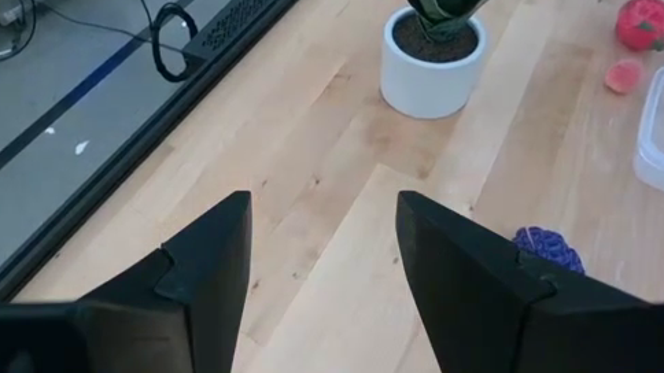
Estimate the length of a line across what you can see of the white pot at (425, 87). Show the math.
Real span ≈ 9.2 cm
Edge pixels: (381, 58), (479, 72)
Span in the image = √((479 − 381)² + (72 − 58)²) = 99 px
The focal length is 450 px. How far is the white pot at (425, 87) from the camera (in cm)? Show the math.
Distance = focal length × real span / span in the image = 450 × 9.2 / 99 = 41.8 cm
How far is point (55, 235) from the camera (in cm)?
40.3
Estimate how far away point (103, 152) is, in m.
1.66
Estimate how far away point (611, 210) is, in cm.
37.5
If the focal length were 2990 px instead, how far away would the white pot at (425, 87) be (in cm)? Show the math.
Distance = focal length × real span / span in the image = 2990 × 9.2 / 99 = 277.9 cm
